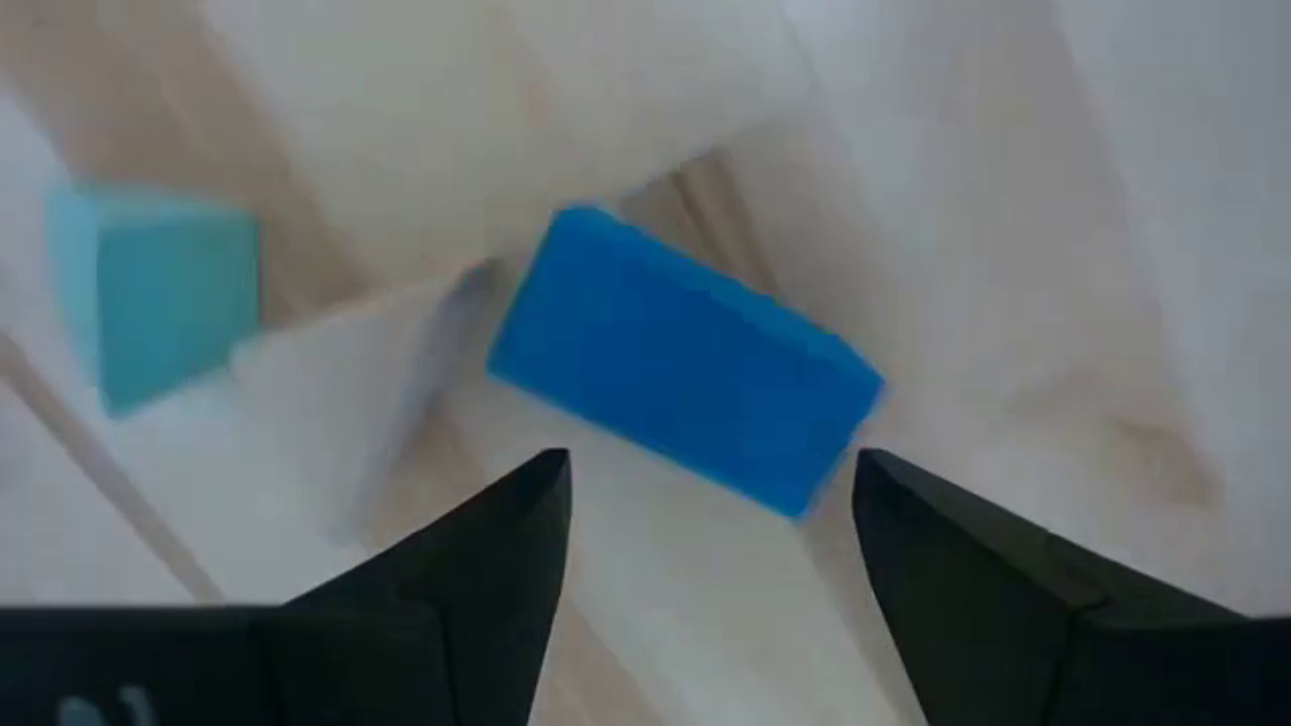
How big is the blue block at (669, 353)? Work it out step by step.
True span ≈ 6.0 cm
Opposite edges: (525, 281), (848, 442)
Span in the image = sqrt((848 - 525)^2 + (442 - 281)^2) = 361 px
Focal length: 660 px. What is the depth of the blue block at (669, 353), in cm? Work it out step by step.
Distance = focal length * true span / span in the image = 660 * 6.0 / 361 = 11.0 cm
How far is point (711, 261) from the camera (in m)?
0.131
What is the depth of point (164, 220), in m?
0.112
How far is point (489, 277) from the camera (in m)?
0.132
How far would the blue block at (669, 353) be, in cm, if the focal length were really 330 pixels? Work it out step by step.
Distance = focal length * true span / span in the image = 330 * 6.0 / 361 = 5.5 cm
